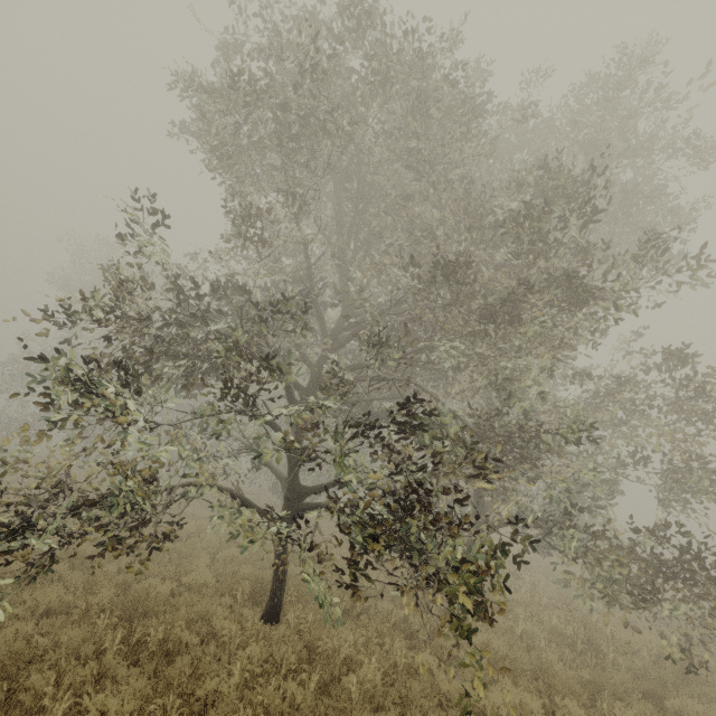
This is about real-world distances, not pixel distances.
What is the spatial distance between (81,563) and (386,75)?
12789mm

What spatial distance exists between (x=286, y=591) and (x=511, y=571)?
10.6 metres

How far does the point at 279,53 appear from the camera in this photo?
617 centimetres

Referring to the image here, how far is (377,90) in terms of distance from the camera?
292 inches

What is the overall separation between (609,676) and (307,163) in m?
12.2

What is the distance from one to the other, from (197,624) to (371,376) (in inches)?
228

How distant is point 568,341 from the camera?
21.5 feet

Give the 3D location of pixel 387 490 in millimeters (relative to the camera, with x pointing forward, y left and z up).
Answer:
(4648, -385, -1721)

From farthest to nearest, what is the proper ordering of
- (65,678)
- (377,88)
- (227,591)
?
(227,591) > (377,88) > (65,678)

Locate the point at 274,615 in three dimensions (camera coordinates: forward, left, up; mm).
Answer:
(7617, 1773, -5487)

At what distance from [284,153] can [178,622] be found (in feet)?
28.8

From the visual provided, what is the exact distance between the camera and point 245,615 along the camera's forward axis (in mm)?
7512

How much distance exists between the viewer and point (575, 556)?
7.77 metres

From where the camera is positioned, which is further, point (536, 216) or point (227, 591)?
point (227, 591)

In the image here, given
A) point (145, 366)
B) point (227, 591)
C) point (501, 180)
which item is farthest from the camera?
point (501, 180)

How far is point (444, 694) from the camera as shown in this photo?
609 cm

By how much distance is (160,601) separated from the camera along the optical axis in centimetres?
759

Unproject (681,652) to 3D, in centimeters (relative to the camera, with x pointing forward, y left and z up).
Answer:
(686, -621, -565)

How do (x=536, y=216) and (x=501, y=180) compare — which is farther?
(x=501, y=180)

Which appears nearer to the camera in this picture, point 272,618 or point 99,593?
point 99,593

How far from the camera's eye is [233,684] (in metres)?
5.12

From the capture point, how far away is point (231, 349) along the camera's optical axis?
5680mm

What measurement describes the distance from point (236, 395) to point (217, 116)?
5.82 m
